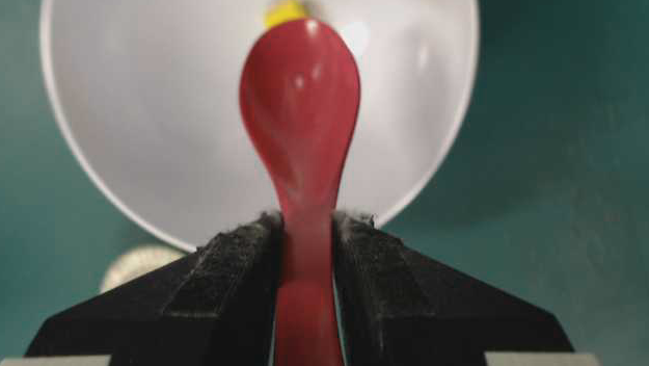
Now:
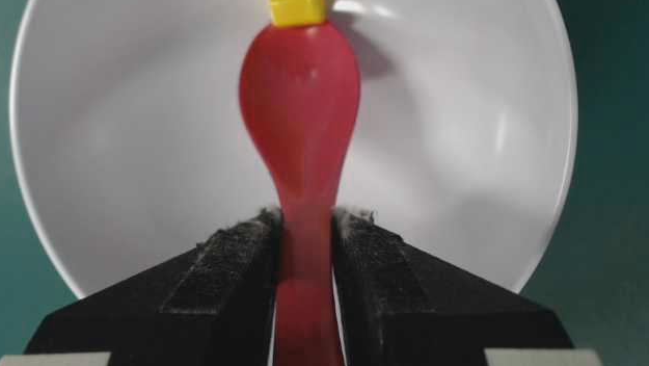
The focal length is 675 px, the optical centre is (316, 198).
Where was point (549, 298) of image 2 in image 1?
[492, 145]
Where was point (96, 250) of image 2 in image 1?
[109, 100]
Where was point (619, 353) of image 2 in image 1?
[549, 190]
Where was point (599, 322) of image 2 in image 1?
[533, 165]
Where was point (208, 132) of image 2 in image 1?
[200, 4]
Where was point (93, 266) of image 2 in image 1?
[108, 113]
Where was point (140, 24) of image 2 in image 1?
out of view
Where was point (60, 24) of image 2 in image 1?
out of view
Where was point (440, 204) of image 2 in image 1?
[394, 61]
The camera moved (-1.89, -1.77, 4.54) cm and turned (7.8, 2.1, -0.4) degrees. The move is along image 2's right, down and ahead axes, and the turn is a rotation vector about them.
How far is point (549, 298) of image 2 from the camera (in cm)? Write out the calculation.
In image 1: (492, 145)
Lens distortion: small
With the camera's turn undone = (492, 145) rotated by (-7.8, -2.1, 0.4) degrees = (466, 238)
Parallax in x = 466 − 549 = -83 px
Pixels from centre = 466 − 316 = 150 px
Depth = (focal length × move right − pixels from centre × move ahead) / parallax = (675 × (-1.89) − 150 × 4.54) / (-83) = (-1275.75 − 681) / (-83) = -1956.75 / (-83) = 23.6 cm
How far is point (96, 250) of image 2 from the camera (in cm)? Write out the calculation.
In image 1: (109, 100)
Lens distortion: small
With the camera's turn undone = (109, 100) rotated by (-7.8, -2.1, 0.4) degrees = (84, 190)
Parallax in y = 190 − 250 = -60 px
Pixels from centre = 190 − 198 = -8 px
Depth = (focal length × move down − pixels from centre × move ahead) / parallax = (675 × (-1.77) − (-8) × 4.54) / (-60) = (-1194.75 − (-36.32)) / (-60) = -1158.43 / (-60) = 19.3 cm
